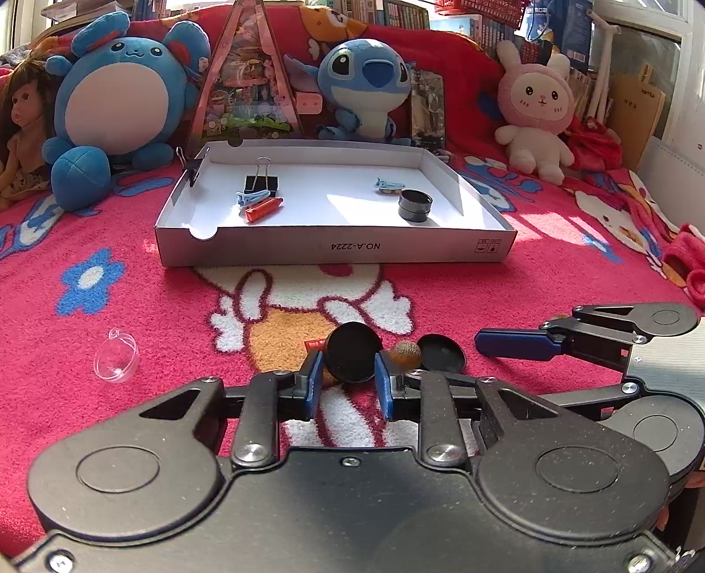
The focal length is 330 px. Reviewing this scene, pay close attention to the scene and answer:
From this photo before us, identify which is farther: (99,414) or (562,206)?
(562,206)

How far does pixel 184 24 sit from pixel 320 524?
527 millimetres

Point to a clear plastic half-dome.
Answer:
(117,359)

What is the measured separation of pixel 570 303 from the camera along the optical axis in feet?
0.823

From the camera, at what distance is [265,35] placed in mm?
333

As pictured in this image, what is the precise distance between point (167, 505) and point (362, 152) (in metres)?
0.435

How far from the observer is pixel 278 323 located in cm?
19.6

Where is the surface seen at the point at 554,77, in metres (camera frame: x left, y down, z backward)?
(-0.398, -0.390, -0.461)

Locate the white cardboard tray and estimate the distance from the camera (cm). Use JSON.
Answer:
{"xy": [335, 251], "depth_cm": 24.1}

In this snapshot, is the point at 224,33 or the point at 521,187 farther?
the point at 521,187

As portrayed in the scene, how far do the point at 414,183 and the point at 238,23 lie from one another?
325mm

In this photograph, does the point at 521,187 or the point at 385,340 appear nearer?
the point at 385,340

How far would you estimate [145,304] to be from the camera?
190 mm

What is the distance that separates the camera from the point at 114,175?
1.154ft

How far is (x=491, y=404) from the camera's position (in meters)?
0.079

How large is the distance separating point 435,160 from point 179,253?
1.102 feet

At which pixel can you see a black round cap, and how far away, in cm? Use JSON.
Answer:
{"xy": [354, 357], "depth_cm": 16.8}

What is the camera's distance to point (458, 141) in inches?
22.82

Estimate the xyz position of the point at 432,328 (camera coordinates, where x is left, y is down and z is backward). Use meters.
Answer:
(-0.054, 0.034, -0.212)

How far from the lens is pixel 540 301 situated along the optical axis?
0.822 feet

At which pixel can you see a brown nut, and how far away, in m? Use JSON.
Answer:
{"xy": [406, 353], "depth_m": 0.169}
